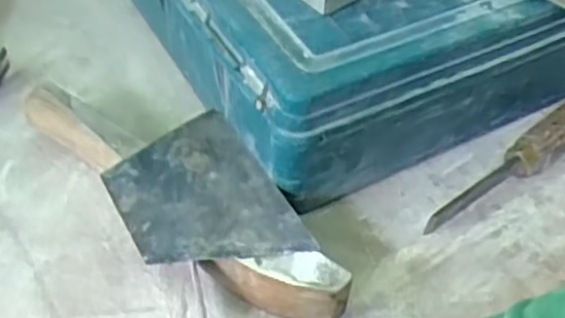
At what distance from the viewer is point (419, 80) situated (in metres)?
0.485

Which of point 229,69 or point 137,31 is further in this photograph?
point 137,31

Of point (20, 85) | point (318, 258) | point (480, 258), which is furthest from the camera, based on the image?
point (20, 85)

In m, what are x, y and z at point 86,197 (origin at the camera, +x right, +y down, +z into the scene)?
(-0.137, 0.027, 0.547)

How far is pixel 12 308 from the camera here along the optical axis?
488 mm

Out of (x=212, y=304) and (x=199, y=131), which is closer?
(x=212, y=304)

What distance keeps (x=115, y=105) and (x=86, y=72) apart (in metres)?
0.045

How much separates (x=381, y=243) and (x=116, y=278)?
6.95 inches

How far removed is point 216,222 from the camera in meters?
0.481

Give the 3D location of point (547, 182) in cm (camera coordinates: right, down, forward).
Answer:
(19.8, 1.8, 56.1)

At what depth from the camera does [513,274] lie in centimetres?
50.7

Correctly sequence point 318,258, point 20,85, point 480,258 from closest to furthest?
point 318,258, point 480,258, point 20,85

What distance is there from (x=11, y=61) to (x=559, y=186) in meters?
0.452

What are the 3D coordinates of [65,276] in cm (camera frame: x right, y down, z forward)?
(-13.9, 7.5, 50.3)

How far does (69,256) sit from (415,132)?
0.248 m

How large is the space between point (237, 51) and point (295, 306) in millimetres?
165

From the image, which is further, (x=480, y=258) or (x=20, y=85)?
(x=20, y=85)

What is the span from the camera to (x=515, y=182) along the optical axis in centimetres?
55.9

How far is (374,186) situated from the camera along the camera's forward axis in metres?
0.556

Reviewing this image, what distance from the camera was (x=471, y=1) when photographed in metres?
0.518

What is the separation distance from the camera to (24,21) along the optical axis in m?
0.682

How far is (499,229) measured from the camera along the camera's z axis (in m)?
0.536
